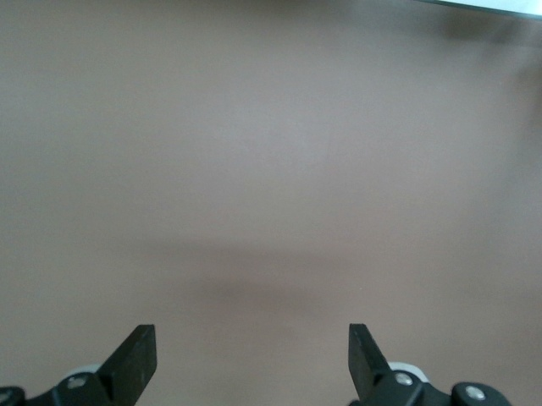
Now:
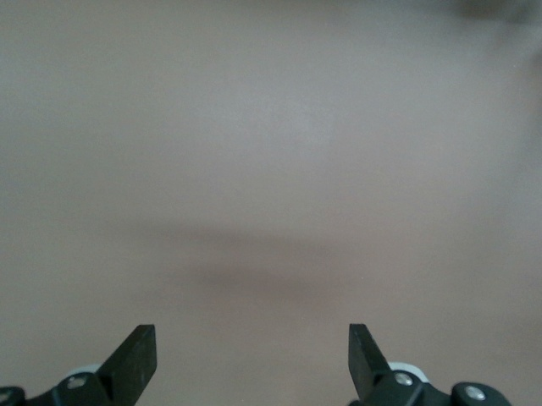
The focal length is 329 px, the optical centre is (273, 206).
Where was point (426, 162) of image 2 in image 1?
[418, 175]
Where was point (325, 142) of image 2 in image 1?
[320, 156]
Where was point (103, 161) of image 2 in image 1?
[109, 175]
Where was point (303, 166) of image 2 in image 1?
[299, 179]
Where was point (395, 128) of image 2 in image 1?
[387, 142]
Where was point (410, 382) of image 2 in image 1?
on the gripper
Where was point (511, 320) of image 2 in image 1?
[506, 329]
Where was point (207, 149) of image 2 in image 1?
[208, 163]
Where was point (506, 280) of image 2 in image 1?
[499, 289]
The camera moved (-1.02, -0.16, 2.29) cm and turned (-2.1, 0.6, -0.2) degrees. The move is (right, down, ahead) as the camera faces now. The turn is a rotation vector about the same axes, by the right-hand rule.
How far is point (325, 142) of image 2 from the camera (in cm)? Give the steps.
Same point in image 1: (320, 156)
Lens distortion: small
Without the rotation = (320, 156) rotated by (2.1, -0.6, 0.2) degrees = (317, 144)
Shift in x = 317 − 325 = -8 px, too small to triangulate
Depth by eye ≈ 56.2 cm
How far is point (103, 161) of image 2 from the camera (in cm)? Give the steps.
Same point in image 1: (109, 175)
Lens distortion: small
Without the rotation = (109, 175) rotated by (2.1, -0.6, 0.2) degrees = (104, 162)
Shift in x = 104 − 103 = 1 px, too small to triangulate
Depth by eye ≈ 55.4 cm
